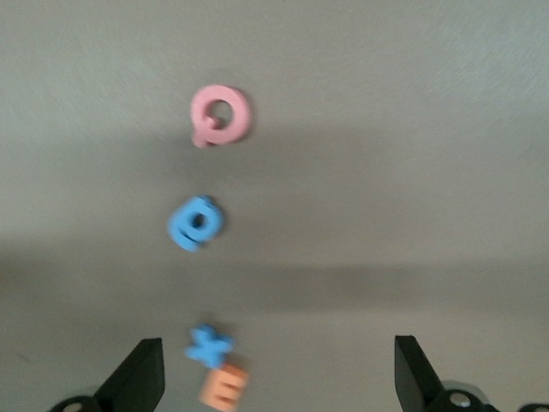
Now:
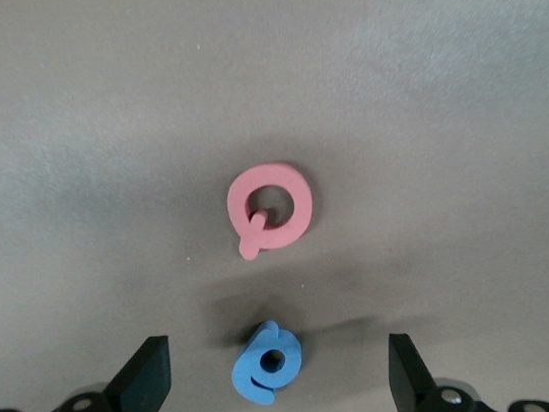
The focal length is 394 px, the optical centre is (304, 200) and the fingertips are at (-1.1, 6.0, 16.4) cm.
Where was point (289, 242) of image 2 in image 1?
[225, 141]
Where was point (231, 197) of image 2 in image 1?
[194, 100]
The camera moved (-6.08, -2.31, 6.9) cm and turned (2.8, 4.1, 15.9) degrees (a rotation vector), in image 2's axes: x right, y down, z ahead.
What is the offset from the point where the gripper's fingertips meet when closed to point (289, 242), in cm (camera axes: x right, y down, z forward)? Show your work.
In image 1: (225, 141)
Lens distortion: small
Corrected for the turn = (225, 141) rotated by (-2.8, -4.1, -15.9) degrees = (185, 188)
Parallax in x = 185 - 289 = -104 px
Pixels from centre = 185 - 304 = -119 px
Depth = (focal length · move right - pixels from centre · move ahead) / parallax = (394 · (-6.08) - (-119) · 6.9) / (-104) = (-2395.52 - (-821.1)) / (-104) = -1574.42 / (-104) = 15.1 cm
Right of the camera = (x - centre x) · depth / focal length = (289 - 304) · 15.1 / 394 = -0.6 cm
Down from the camera = (y - centre y) · depth / focal length = (242 - 200) · 15.1 / 394 = 1.6 cm
From the fingertips = (right, down, depth) - fingertips = (-0.6, 1.6, 15.1) - (-1.1, 6.0, 16.4) = (0.5, -4.4, -1.3) cm
Between the fingers? no
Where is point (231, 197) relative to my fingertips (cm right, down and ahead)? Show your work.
In image 1: (194, 100)
Lens distortion: small
Corrected for the turn = (194, 100) rotated by (-2.8, -4.1, -15.9) degrees = (143, 156)
Parallax in x = 143 - 231 = -88 px
Pixels from centre = 143 - 304 = -161 px
Depth = (focal length · move right - pixels from centre · move ahead) / parallax = (394 · (-6.08) - (-161) · 6.9) / (-88) = (-2395.52 - (-1110.9)) / (-88) = -1284.62 / (-88) = 14.6 cm
Right of the camera = (x - centre x) · depth / focal length = (231 - 304) · 14.6 / 394 = -2.7 cm
Down from the camera = (y - centre y) · depth / focal length = (197 - 200) · 14.6 / 394 = -0.1 cm
From the fingertips = (right, down, depth) - fingertips = (-2.7, -0.1, 14.6) - (-1.1, 6.0, 16.4) = (-1.6, -6.1, -1.8) cm
Between the fingers? no
